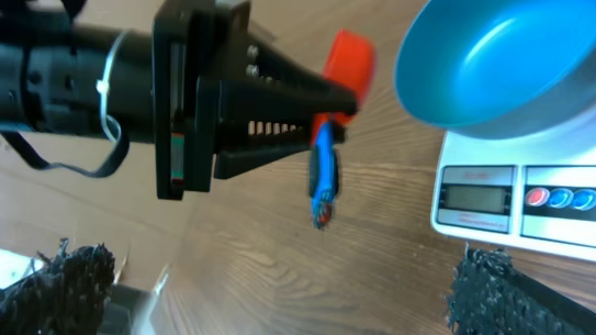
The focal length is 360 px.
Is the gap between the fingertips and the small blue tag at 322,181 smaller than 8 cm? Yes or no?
yes

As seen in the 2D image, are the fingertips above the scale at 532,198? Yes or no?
no

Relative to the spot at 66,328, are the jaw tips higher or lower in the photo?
higher

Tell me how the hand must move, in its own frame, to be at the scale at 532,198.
right 18.5 cm, down 8.3 cm, forward 15.3 cm

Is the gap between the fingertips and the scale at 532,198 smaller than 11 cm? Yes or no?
no

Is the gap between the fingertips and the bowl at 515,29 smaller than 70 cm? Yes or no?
yes

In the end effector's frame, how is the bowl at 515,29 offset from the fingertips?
right 20.4 cm, up 2.6 cm, forward 25.9 cm

